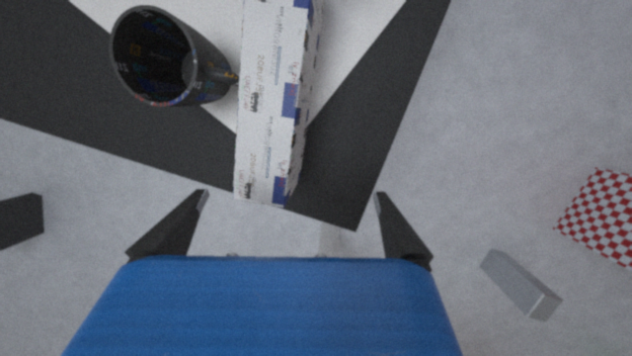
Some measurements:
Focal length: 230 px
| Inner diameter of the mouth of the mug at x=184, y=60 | 6.8 cm |
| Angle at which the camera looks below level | 73° |
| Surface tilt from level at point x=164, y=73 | 83° |
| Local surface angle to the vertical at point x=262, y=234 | 90° |
